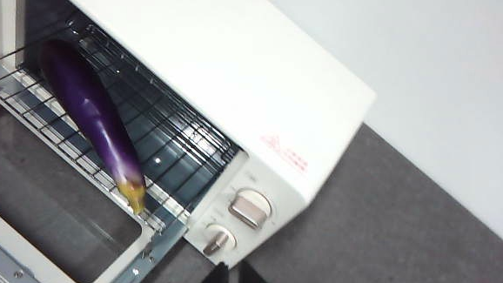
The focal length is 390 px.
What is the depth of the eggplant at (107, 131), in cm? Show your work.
Real size ≈ 18.0 cm
Edges: (46, 41), (144, 186)
Size in the image = √((144 − 46)² + (186 − 41)²) = 175 px
Depth = focal length × real size ÷ size in the image = 390 × 18.0 ÷ 175 = 40.1 cm
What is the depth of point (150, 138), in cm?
44.4
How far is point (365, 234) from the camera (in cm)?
62.2
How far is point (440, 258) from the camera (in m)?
0.666
